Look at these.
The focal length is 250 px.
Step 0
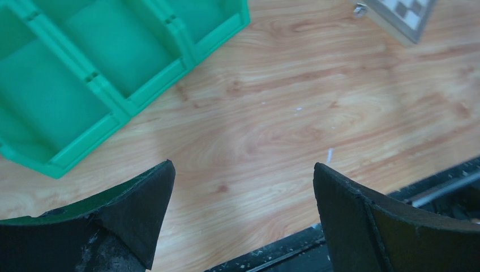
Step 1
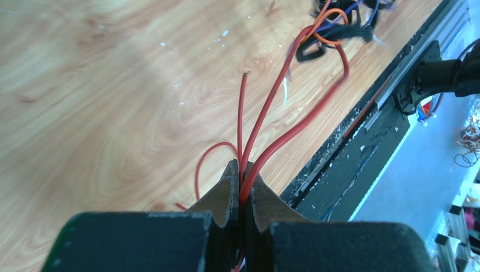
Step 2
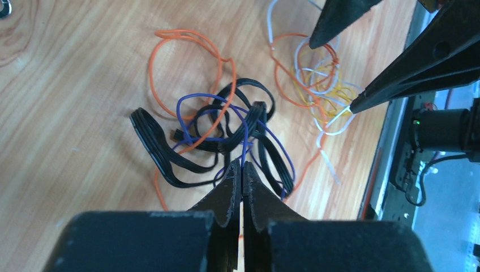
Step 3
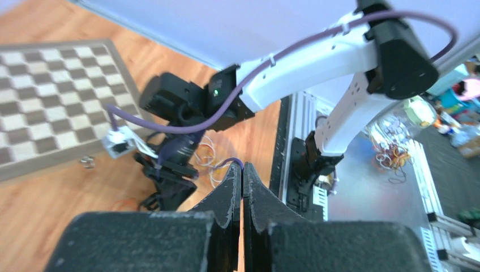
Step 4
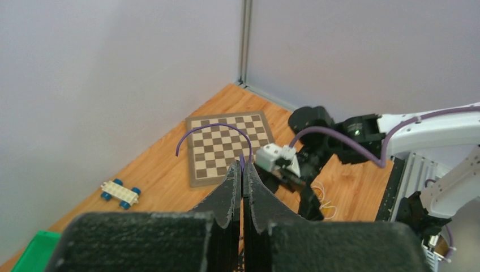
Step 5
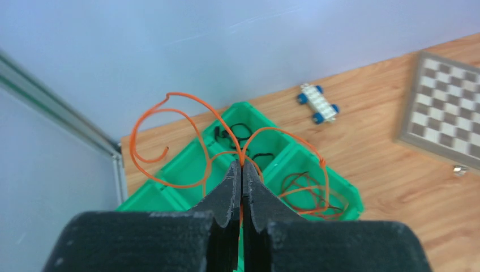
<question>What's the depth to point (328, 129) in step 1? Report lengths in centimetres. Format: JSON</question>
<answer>{"estimate_cm": 38.0}</answer>
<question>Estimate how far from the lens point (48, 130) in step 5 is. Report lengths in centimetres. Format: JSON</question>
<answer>{"estimate_cm": 40.1}</answer>
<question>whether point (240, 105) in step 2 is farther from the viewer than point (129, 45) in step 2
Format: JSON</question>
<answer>{"estimate": true}</answer>
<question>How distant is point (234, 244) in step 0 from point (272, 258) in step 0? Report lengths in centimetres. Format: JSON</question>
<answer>{"estimate_cm": 7.6}</answer>
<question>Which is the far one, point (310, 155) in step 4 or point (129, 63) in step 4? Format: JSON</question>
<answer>{"estimate": "point (129, 63) in step 4"}</answer>
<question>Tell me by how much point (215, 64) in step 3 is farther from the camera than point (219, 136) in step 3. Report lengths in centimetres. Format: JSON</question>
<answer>{"estimate_cm": 19.2}</answer>
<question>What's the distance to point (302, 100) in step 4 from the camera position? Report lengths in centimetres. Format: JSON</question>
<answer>{"estimate_cm": 101.2}</answer>
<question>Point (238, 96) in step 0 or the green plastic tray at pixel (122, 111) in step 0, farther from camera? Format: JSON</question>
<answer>{"estimate": "point (238, 96) in step 0"}</answer>
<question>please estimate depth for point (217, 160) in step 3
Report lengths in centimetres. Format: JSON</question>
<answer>{"estimate_cm": 57.3}</answer>
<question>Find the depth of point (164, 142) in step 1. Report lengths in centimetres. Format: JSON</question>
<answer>{"estimate_cm": 24.4}</answer>
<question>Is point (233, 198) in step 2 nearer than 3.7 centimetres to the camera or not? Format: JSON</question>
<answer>{"estimate": false}</answer>
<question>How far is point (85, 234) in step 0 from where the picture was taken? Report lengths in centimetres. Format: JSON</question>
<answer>{"estimate_cm": 6.6}</answer>
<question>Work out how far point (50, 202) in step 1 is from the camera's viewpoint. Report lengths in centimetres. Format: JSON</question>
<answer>{"estimate_cm": 19.9}</answer>
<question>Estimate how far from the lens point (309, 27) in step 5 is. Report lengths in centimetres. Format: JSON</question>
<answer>{"estimate_cm": 46.6}</answer>
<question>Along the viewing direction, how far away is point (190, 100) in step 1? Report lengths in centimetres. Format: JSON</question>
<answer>{"estimate_cm": 25.4}</answer>
